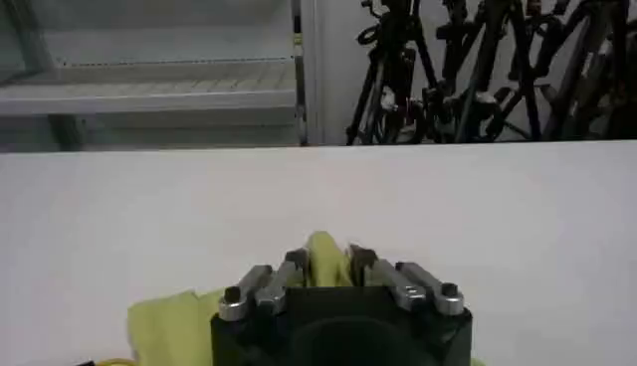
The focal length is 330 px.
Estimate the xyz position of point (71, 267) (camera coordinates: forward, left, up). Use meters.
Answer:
(0.233, 0.180, -0.056)

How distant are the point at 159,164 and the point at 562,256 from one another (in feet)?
1.252

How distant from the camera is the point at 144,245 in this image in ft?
0.823

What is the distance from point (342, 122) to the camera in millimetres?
1359

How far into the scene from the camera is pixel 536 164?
0.340 m

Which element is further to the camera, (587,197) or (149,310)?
(587,197)

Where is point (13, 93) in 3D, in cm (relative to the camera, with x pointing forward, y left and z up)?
(86.6, 82.0, 25.2)

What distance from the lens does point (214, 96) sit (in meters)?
0.799

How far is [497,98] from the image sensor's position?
101.8 cm

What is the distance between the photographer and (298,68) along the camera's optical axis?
681 mm

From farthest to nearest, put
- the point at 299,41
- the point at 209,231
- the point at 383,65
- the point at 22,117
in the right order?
the point at 22,117
the point at 383,65
the point at 299,41
the point at 209,231

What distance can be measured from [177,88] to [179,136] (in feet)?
1.318

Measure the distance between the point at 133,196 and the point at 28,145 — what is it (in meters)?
1.090

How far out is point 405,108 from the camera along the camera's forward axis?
33.09 inches

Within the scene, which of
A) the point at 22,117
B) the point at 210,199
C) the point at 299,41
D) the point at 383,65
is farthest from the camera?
the point at 22,117

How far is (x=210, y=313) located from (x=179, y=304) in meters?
0.022

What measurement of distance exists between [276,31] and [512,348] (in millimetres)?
1121

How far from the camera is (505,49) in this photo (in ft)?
3.626

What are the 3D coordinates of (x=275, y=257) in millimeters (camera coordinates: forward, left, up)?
(236, 34, -49)

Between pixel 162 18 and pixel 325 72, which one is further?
pixel 325 72

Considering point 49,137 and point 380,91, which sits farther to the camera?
point 49,137

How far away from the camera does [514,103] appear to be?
110.9cm

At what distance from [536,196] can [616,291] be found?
0.106m
